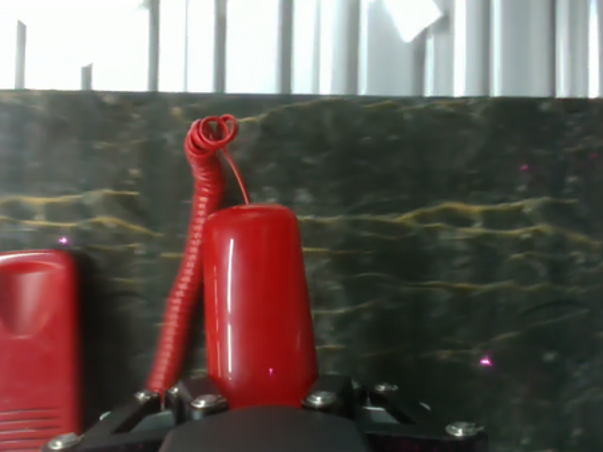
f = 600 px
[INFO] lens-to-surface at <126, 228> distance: 351 mm
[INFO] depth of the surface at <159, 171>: 353 mm
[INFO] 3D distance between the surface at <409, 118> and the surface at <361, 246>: 81 mm
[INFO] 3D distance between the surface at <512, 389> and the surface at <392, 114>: 174 mm
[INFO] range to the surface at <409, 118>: 359 mm
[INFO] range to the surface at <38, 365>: 315 mm
